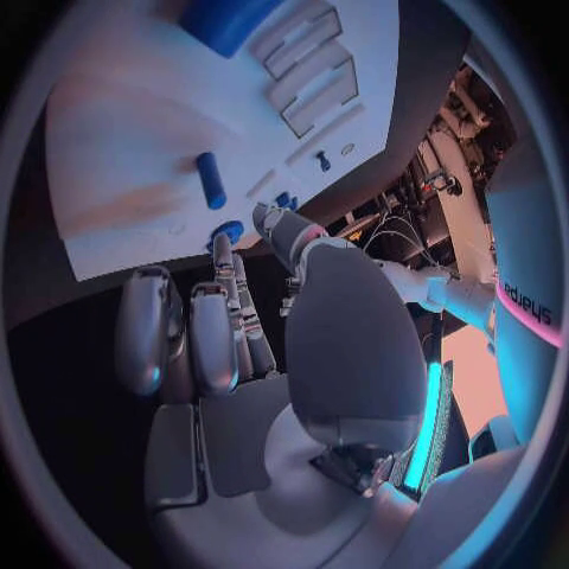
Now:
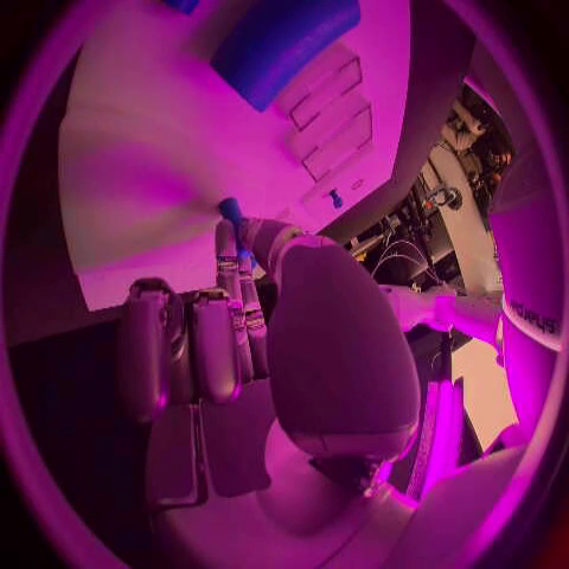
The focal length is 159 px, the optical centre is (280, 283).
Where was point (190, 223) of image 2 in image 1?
[170, 184]
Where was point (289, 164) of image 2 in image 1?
[271, 121]
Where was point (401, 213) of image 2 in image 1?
[399, 194]
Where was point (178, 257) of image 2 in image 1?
[161, 223]
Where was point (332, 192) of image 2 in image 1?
[319, 154]
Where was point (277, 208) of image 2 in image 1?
[262, 169]
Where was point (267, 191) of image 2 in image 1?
[249, 150]
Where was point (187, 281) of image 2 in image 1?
[171, 248]
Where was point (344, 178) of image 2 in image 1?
[332, 141]
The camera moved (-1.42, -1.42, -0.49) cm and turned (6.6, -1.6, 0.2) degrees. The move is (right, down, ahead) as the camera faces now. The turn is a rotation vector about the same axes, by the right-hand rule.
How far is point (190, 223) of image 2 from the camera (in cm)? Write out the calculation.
In image 1: (170, 184)
Lens distortion: too large to triangulate
Depth by eye ≈ 13.5 cm
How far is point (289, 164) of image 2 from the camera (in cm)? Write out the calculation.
In image 1: (271, 121)
Lens distortion: too large to triangulate
Depth by eye ≈ 13.4 cm
